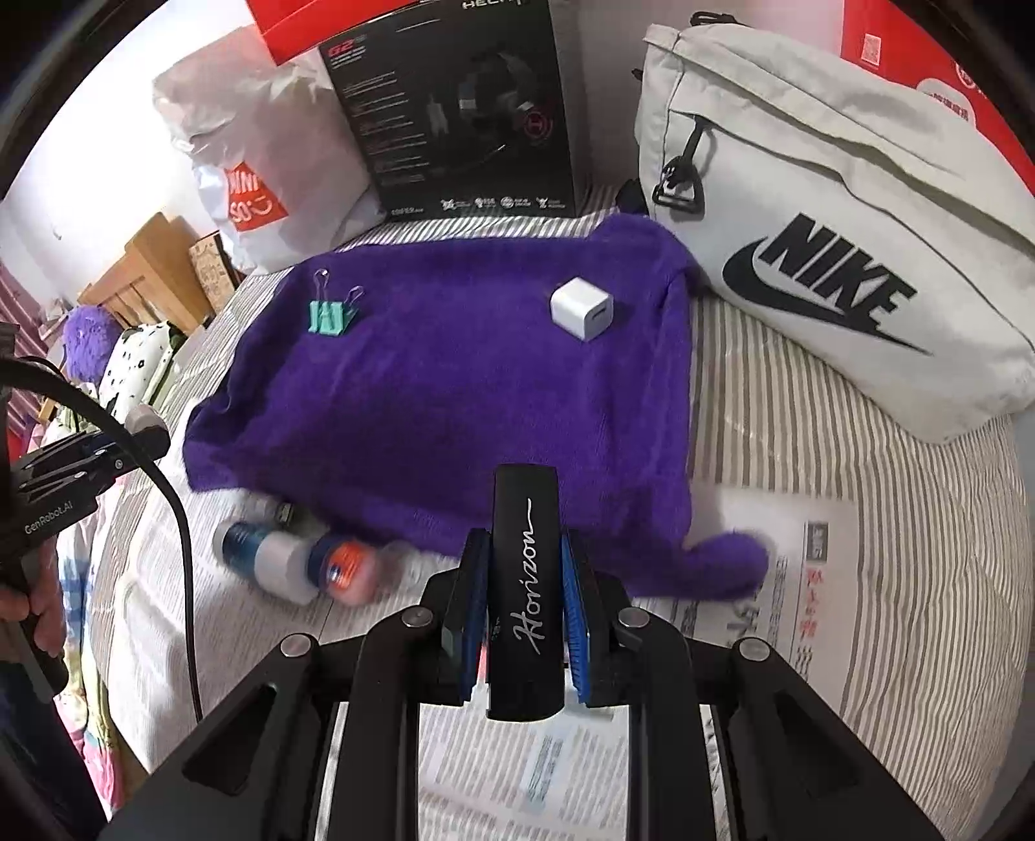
What would you say the width of the white charger cube at pixel [582, 309] is?
(A) 2.5 cm
(B) 1.5 cm
(C) 0.9 cm
(D) 4.1 cm
D

At what distance from the camera does the grey Nike bag at pixel [834, 226] appear?
(A) 28.6 cm
(B) 14.3 cm
(C) 56.9 cm
(D) 113.5 cm
B

I need to know which of the teal binder clip at pixel [332, 316] and the white charger cube at pixel [582, 309] is farther from the camera.
(A) the teal binder clip
(B) the white charger cube
A

